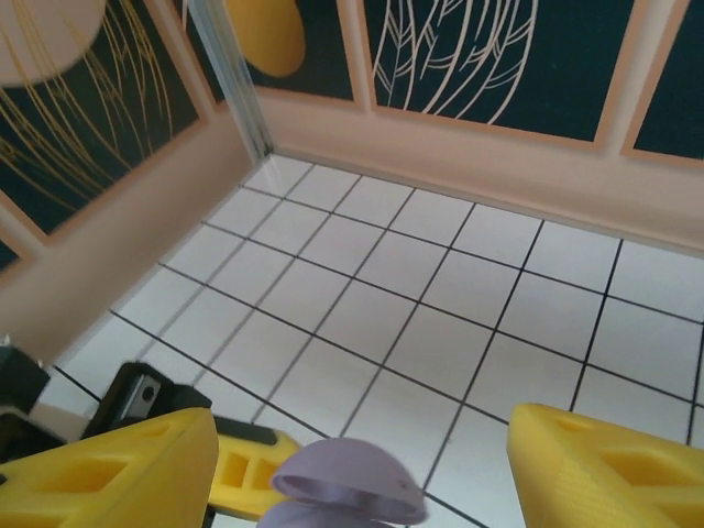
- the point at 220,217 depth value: 738 mm
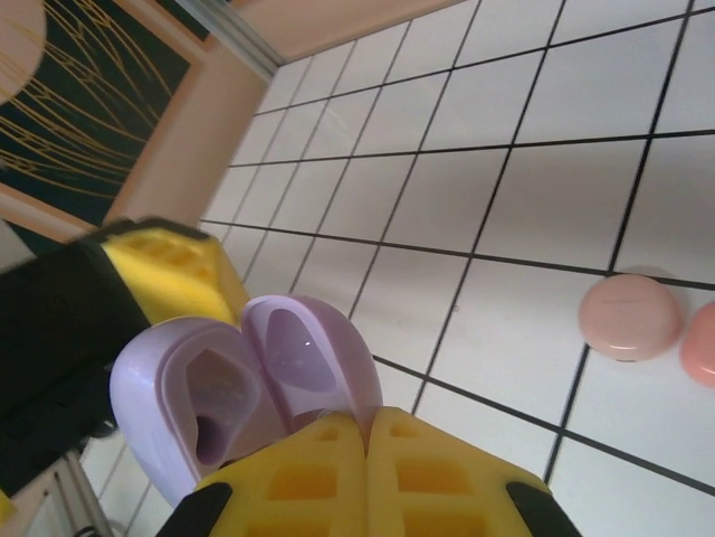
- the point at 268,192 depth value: 601 mm
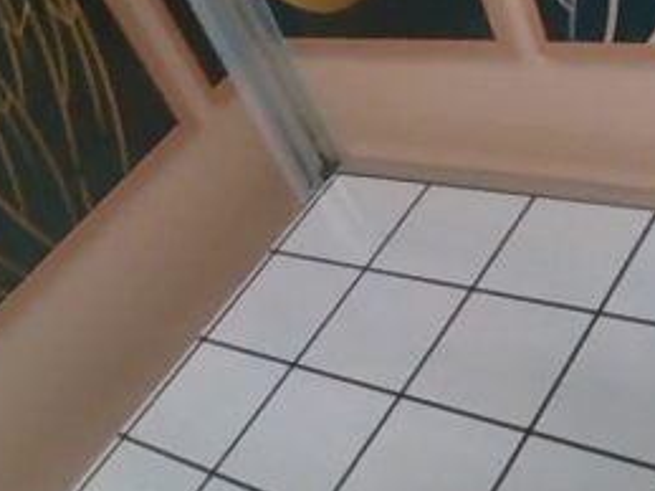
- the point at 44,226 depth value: 764 mm
